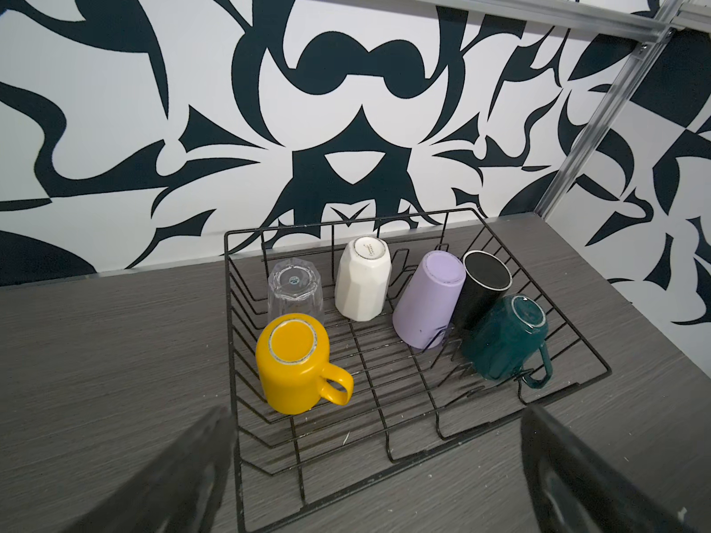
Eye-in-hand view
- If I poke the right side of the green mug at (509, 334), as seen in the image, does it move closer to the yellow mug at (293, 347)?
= yes
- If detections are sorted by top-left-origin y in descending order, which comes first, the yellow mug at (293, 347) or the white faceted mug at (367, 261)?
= the yellow mug
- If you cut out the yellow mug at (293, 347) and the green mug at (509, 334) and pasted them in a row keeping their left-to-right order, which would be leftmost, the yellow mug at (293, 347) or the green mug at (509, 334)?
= the yellow mug
